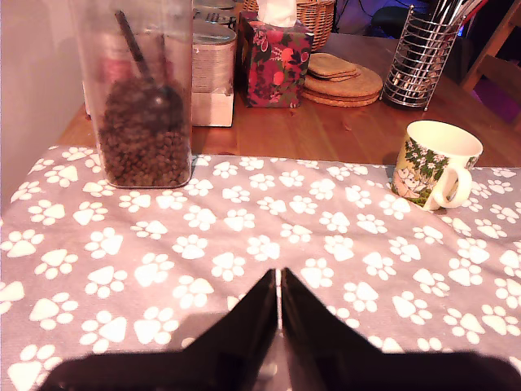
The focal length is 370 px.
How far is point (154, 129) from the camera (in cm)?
36.3
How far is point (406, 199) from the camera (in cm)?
43.9
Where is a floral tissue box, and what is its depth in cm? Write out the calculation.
Pixel: (277, 64)
Edges: (270, 107), (276, 26)
Apparent span = sqrt((276 - 270)**2 + (107 - 26)**2) = 81 px
True span ~ 12.3 cm
Distance = focal length * true span / apparent span = 370 * 12.3 / 81 = 56.2 cm
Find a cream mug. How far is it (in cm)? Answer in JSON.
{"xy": [431, 165], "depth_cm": 40.2}
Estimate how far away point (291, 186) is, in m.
0.44
